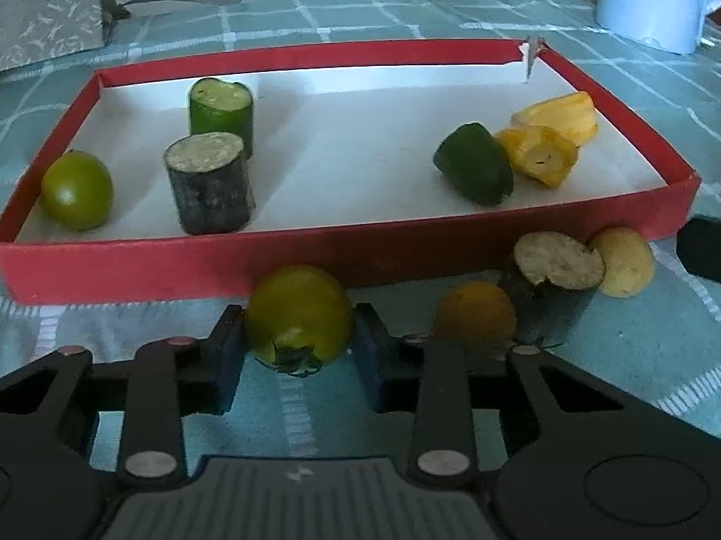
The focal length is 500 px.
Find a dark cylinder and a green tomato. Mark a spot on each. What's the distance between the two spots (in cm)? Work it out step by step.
Dark cylinder: pixel (209, 181), depth ≈ 19.6 cm
Green tomato: pixel (299, 314), depth ≈ 13.4 cm
Gap across the image ≈ 5.3 cm
Depth gap = 19.6 − 13.4 = 6.2 cm
Distance = √(gap across the image² + depth gap²) = √(5.3² + 6.2²) = 8.2 cm
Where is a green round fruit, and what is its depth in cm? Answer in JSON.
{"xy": [77, 190], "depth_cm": 20.4}
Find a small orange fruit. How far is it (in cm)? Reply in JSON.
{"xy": [474, 313], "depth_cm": 15.0}
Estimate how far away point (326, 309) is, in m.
0.14
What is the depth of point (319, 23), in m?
0.49
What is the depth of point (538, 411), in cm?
6.8
